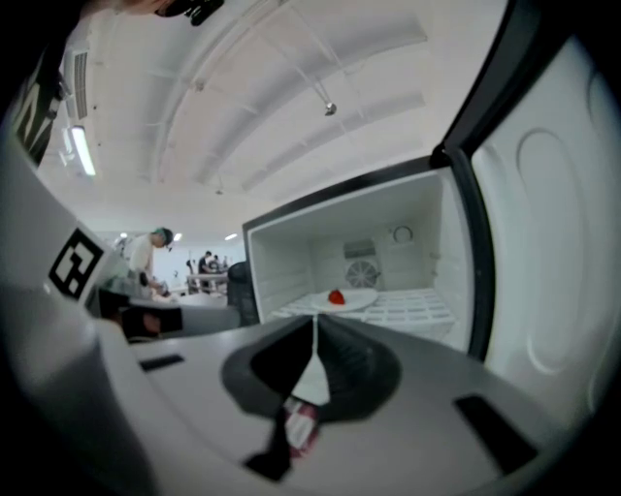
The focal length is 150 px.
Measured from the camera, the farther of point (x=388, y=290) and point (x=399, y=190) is point (x=388, y=290).
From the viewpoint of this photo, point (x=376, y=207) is 0.233 metres away.
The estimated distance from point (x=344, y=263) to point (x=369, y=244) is 0.087 metres.
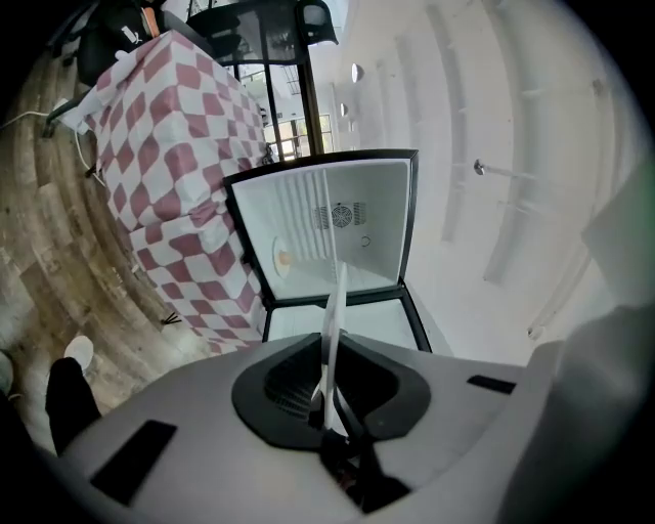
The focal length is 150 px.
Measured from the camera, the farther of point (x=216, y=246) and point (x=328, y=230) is point (x=328, y=230).
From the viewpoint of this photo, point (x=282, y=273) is 0.538 metres away.
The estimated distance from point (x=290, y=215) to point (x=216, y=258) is 0.320 metres.
